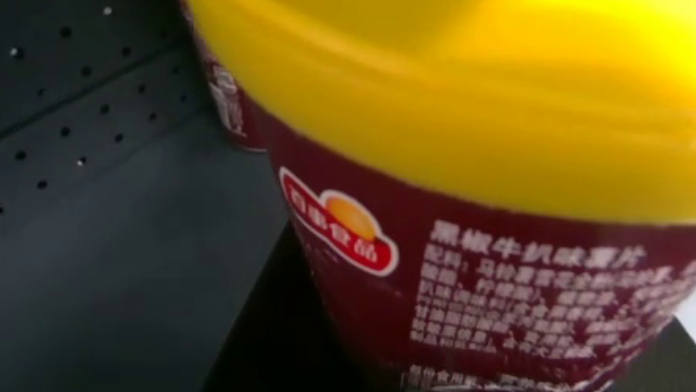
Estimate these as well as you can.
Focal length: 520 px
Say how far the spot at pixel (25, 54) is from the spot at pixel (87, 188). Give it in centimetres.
8.4
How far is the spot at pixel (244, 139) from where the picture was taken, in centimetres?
33.6
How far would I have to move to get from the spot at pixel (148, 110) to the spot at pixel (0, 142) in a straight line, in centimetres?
8.2
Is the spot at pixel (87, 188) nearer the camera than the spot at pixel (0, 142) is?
No.
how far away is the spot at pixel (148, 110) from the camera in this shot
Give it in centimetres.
33.4
